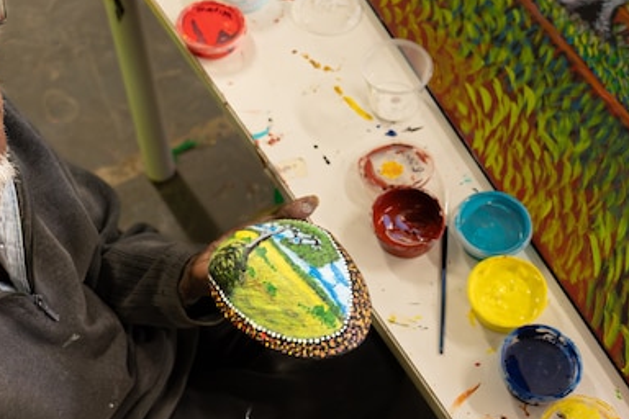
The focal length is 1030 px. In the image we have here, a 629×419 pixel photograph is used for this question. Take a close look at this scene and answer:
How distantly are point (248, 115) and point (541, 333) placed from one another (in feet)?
1.75

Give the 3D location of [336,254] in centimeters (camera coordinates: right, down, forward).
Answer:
(3, 6, 135)

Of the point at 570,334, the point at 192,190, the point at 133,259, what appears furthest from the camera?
the point at 192,190

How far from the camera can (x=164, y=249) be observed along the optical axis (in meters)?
1.59

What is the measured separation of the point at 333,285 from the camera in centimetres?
133

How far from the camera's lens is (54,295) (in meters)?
1.42

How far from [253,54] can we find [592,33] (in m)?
0.53

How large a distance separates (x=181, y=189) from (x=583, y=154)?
1310 mm

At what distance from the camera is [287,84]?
1554mm

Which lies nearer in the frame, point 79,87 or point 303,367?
point 303,367

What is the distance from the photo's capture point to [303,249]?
135 centimetres

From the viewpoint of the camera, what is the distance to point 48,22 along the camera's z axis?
2830mm

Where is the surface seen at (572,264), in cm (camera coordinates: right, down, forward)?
(35, 7, 139)

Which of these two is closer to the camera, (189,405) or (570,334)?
(570,334)

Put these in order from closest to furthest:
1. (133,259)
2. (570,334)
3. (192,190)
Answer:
(570,334) → (133,259) → (192,190)

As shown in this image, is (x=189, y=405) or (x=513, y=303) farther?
(x=189, y=405)

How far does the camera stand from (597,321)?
1.35 metres

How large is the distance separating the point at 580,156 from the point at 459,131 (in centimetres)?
18

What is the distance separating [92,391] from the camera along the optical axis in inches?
57.8

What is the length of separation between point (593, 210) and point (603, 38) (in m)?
0.32

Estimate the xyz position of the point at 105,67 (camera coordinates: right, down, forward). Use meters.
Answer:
(-0.56, -0.38, 2.76)

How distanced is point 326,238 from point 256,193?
1.21 m

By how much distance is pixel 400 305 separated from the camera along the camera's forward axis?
4.49 ft
